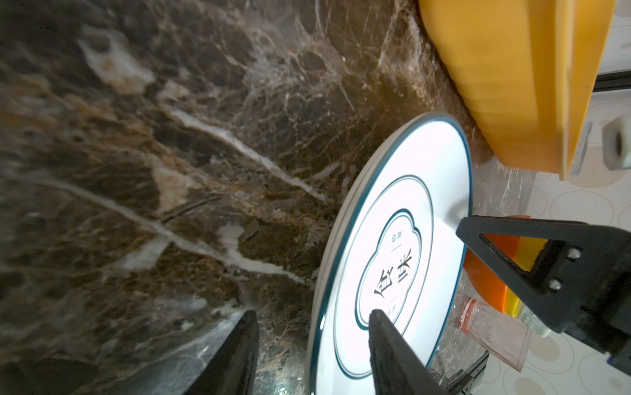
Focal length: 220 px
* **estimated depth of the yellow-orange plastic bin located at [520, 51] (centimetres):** 12.4
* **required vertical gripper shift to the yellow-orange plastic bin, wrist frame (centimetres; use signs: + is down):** -10.1
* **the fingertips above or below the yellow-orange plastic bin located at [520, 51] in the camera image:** below
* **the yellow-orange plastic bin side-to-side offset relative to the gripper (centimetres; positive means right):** 11.9
